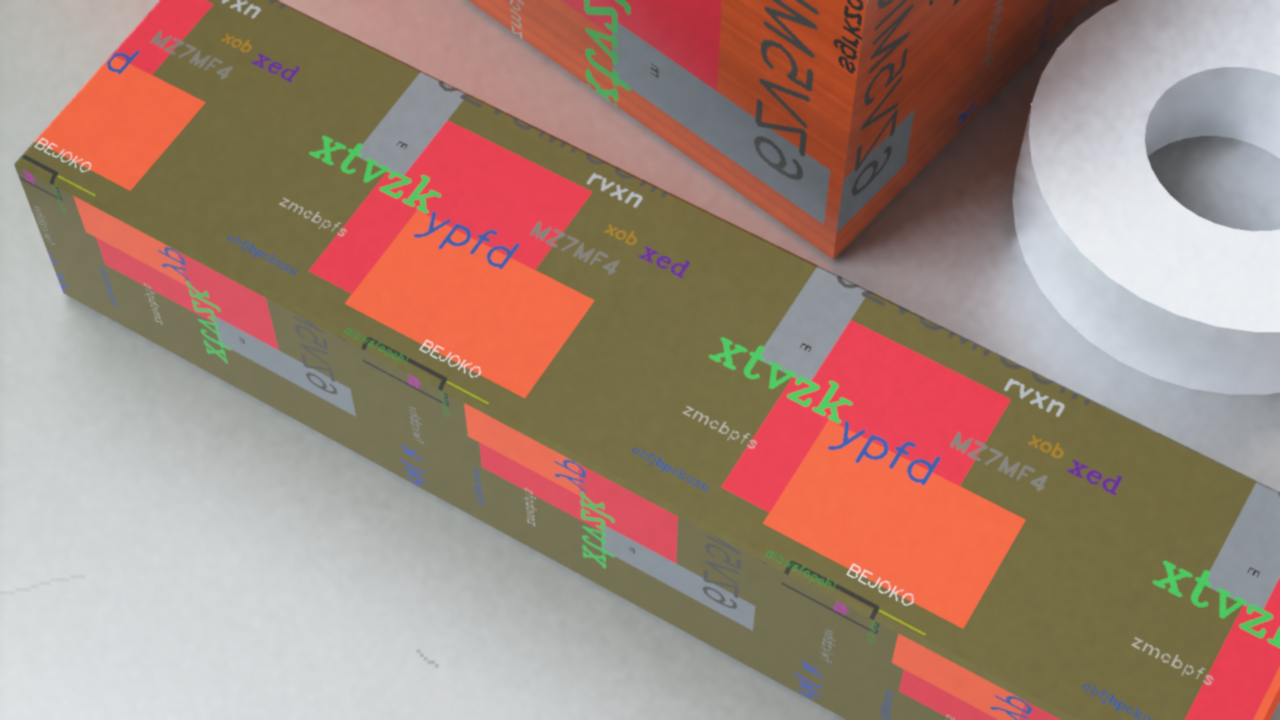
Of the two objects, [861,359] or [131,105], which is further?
[131,105]

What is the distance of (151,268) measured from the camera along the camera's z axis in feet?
1.180

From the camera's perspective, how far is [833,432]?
1.093 ft

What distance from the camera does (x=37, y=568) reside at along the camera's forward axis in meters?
0.364

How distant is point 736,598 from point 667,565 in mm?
11

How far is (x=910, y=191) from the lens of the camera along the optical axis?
400 mm

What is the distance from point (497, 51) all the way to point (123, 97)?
0.076 metres

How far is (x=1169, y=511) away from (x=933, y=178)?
0.304 feet

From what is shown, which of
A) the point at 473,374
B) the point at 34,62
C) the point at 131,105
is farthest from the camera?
the point at 34,62

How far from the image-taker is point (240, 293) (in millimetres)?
349

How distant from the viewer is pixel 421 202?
1.157ft

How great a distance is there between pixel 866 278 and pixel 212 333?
0.105m

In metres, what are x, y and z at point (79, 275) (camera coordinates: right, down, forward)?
(-0.088, -0.013, 0.378)

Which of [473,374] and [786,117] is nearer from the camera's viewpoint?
[473,374]

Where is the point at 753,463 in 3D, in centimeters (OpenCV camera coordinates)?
(1.6, 1.4, 33.1)

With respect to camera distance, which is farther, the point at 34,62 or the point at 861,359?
the point at 34,62

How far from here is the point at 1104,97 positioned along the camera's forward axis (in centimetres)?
38.6

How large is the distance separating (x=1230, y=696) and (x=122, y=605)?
162 millimetres

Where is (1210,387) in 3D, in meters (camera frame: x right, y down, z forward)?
(0.090, 0.004, 0.379)

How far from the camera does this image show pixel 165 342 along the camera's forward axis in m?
0.380

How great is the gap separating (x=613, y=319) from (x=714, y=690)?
5.8 centimetres

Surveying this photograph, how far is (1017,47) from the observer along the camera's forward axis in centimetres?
40.2

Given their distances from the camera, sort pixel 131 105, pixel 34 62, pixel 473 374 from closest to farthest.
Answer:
1. pixel 473 374
2. pixel 131 105
3. pixel 34 62
